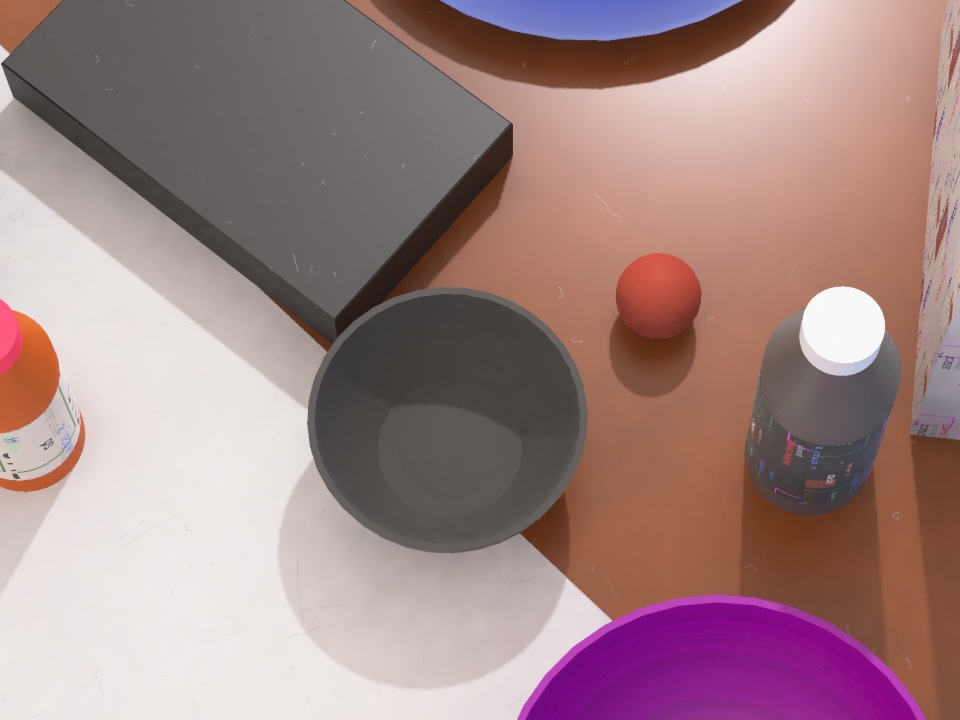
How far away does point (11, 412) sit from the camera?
1.139m

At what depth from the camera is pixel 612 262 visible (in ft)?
4.106

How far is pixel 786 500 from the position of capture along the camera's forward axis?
1200 millimetres

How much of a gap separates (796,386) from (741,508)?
116mm

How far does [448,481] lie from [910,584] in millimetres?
191

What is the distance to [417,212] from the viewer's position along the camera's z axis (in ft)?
4.017

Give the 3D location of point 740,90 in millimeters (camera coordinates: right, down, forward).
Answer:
(112, -116, 1279)

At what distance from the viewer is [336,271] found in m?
1.216

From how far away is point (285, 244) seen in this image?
4.003 feet

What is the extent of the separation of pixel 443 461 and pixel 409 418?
0.023 m

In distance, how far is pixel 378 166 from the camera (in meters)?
1.232

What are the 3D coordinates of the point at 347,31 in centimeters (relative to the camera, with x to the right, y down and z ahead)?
(-5.6, -13.8, 125.5)

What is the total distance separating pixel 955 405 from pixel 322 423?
253mm

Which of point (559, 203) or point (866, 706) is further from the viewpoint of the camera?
point (559, 203)

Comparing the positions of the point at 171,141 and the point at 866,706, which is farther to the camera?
the point at 171,141

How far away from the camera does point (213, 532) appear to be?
1212mm

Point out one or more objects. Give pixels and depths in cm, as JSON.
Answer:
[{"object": "bowl", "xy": [447, 419], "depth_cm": 122.3}, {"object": "ball", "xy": [658, 295], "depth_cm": 120.9}]
